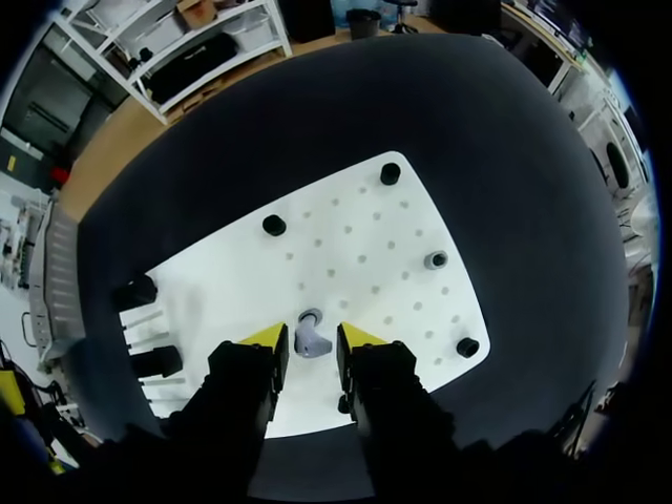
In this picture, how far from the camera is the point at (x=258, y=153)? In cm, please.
Roughly 16.5 cm.
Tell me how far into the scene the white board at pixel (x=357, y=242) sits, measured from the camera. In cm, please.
Roughly 13.4 cm.
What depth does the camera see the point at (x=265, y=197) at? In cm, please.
Roughly 15.5 cm.
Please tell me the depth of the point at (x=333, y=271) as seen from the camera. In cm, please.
Roughly 13.3 cm.
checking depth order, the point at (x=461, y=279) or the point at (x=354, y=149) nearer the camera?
The point at (x=461, y=279).
